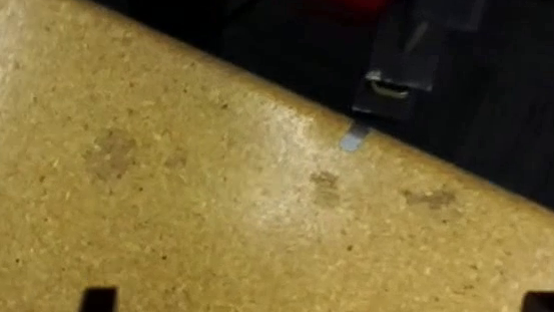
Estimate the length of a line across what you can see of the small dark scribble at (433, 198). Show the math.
Physical size ≈ 1.8 cm
Edge pixels: (406, 201), (456, 197)
Apparent size = √((456 - 406)² + (201 - 197)²) = 50 px
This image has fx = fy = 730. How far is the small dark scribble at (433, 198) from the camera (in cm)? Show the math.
Depth = focal length · physical size / apparent size = 730 · 1.8 / 50 = 26.3 cm
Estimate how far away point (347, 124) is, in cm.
27.2
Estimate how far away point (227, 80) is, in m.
0.274
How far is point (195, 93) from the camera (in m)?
0.275
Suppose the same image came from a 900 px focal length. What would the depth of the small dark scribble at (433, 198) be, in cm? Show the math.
Depth = focal length · physical size / apparent size = 900 · 1.8 / 50 = 32.4 cm
